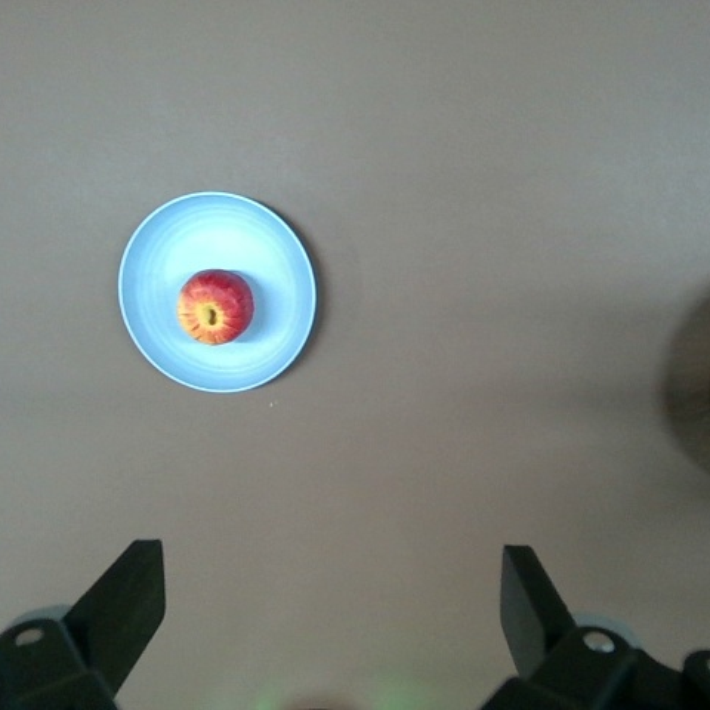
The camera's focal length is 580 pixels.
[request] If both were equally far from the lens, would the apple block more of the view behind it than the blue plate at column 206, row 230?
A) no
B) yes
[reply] A
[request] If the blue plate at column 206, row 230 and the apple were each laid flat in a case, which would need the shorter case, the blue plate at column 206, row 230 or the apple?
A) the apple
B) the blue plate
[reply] A
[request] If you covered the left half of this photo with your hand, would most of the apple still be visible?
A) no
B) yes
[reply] A
